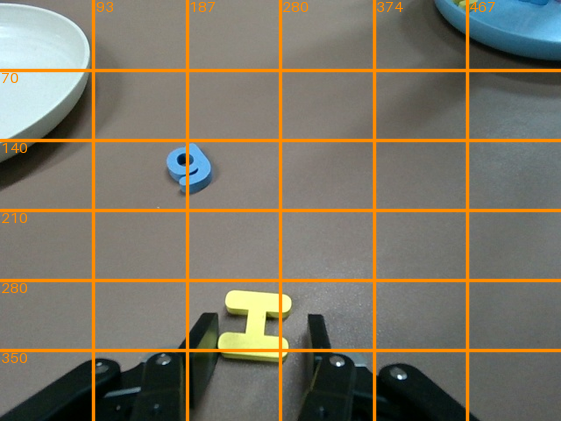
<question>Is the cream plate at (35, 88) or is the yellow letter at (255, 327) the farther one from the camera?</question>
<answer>the cream plate</answer>
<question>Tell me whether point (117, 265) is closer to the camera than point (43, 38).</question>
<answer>yes</answer>
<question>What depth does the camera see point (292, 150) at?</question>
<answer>229 mm</answer>
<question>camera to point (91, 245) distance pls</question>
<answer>186 mm</answer>
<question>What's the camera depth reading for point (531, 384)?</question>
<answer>150 mm</answer>
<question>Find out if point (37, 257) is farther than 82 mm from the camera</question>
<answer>yes</answer>
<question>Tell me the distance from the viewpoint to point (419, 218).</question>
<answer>200 mm</answer>
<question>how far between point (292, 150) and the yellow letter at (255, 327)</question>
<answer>122 mm</answer>
